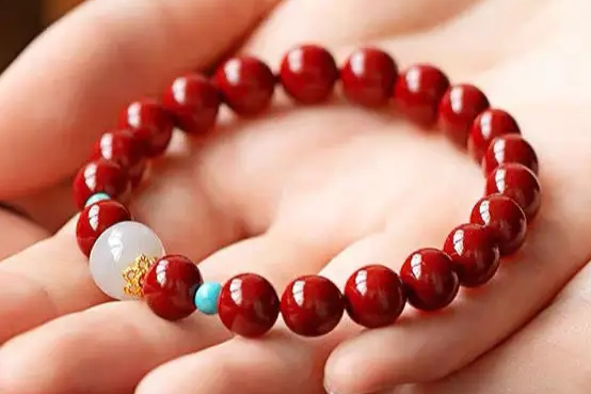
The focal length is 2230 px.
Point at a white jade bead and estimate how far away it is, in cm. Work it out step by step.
Position in the image: (121, 254)
Edge pixels: (96, 283), (146, 226)
Size in pixels = sqrt((146 - 96)^2 + (283 - 226)^2) = 76 px
True size: about 1.1 cm
Depth = focal length * true size / size in pixels = 2230 * 1.1 / 76 = 32.3 cm
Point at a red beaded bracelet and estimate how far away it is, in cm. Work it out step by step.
Position in the image: (306, 295)
Edge pixels: (82, 211), (537, 179)
Size in pixels = sqrt((537 - 82)^2 + (211 - 179)^2) = 456 px
True size: about 6.7 cm
Depth = focal length * true size / size in pixels = 2230 * 6.7 / 456 = 32.8 cm
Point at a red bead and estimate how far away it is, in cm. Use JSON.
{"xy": [429, 280], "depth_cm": 31.2}
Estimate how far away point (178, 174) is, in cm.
35.6
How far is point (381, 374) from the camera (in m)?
0.299
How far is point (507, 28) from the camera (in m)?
0.382
